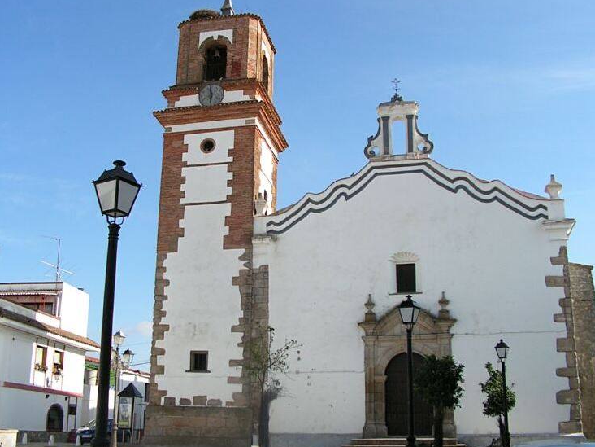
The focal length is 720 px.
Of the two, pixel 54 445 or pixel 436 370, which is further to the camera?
pixel 54 445

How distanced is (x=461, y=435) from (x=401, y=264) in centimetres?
475

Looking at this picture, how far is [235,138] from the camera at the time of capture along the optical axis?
22098mm

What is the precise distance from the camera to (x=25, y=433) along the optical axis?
2605 cm

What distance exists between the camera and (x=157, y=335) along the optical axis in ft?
68.7

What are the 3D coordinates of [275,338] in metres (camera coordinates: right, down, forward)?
(-0.63, 3.22, 20.19)

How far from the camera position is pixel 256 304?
2053 cm

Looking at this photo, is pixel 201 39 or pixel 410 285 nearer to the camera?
pixel 410 285

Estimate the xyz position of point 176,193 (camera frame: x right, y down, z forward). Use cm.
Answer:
(-372, -93, 2209)

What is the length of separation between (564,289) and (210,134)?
1124 centimetres

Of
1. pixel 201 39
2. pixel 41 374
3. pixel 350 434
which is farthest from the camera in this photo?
pixel 41 374

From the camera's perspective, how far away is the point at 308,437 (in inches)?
760

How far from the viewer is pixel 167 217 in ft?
72.0

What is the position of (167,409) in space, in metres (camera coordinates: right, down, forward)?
(-3.69, 5.26, 20.27)

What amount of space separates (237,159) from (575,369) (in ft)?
36.5

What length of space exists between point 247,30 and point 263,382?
11.1m

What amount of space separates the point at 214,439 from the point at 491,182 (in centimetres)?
1041

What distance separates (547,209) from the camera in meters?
19.4

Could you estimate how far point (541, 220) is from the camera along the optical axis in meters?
19.3

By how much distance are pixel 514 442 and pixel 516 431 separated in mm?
270

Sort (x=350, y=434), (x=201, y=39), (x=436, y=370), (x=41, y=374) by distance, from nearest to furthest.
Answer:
(x=436, y=370) < (x=350, y=434) < (x=201, y=39) < (x=41, y=374)

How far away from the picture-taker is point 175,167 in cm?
2234

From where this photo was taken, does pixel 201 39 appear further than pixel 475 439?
Yes
